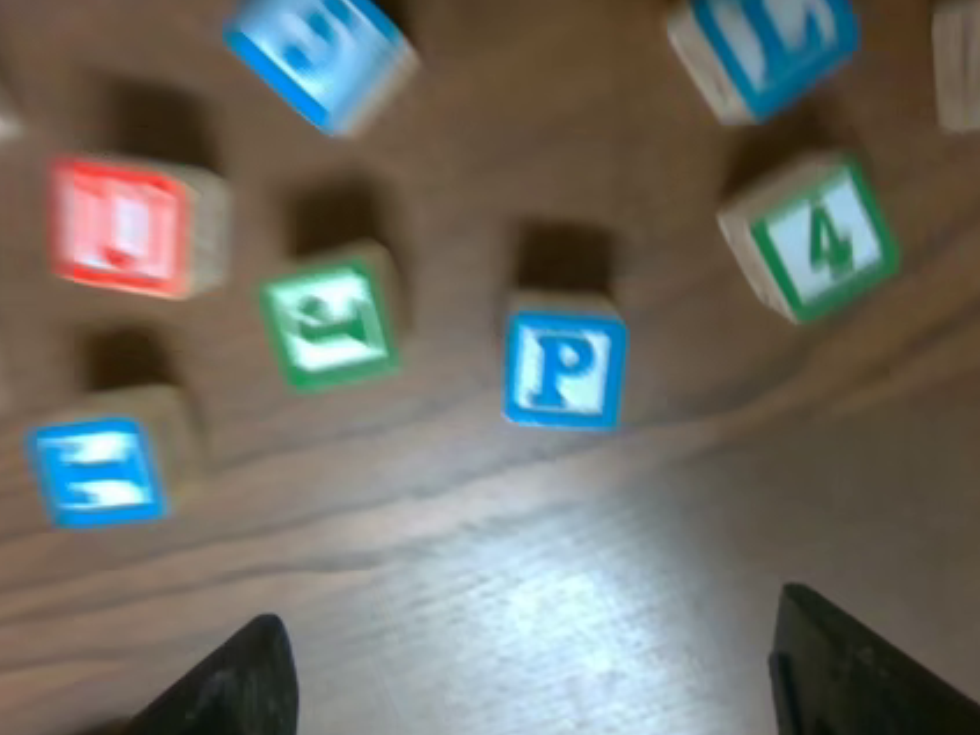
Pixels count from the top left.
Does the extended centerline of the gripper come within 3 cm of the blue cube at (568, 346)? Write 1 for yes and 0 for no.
1

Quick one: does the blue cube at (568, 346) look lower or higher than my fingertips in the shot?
higher

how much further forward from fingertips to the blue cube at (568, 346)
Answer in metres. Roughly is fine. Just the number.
0.11

